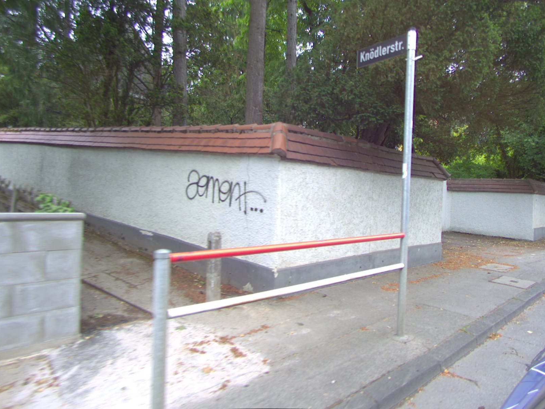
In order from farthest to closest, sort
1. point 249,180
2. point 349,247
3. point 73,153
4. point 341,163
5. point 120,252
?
point 73,153 > point 120,252 > point 349,247 > point 341,163 > point 249,180

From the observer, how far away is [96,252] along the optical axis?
5903 mm

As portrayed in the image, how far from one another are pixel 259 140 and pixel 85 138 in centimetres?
490

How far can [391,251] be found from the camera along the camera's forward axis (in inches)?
247

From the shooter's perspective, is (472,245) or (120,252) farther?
(472,245)

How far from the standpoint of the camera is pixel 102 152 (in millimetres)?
7049

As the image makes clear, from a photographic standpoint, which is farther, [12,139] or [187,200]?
[12,139]

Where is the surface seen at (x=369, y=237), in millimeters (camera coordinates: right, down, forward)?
(1653, 538, 5819)

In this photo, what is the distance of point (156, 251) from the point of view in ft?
19.4

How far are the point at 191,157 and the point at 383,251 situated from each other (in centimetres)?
366

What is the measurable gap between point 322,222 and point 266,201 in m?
0.99

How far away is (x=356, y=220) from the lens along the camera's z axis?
5547 millimetres

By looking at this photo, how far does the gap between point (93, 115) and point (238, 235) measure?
17.5 feet

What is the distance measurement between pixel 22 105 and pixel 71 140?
4.94 meters

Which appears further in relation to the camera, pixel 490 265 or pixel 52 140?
pixel 52 140

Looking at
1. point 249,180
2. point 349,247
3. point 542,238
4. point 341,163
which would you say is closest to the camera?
point 249,180

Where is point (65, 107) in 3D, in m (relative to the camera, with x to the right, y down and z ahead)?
(-4.49, -2.03, 7.30)

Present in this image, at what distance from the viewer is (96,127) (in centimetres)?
749

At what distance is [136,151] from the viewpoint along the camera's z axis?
6.29 metres

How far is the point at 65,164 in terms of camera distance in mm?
8129

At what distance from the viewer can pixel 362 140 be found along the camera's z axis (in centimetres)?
702

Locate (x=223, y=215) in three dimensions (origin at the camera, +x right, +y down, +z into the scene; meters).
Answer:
(-0.72, 0.15, 4.97)

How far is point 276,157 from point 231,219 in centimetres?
114
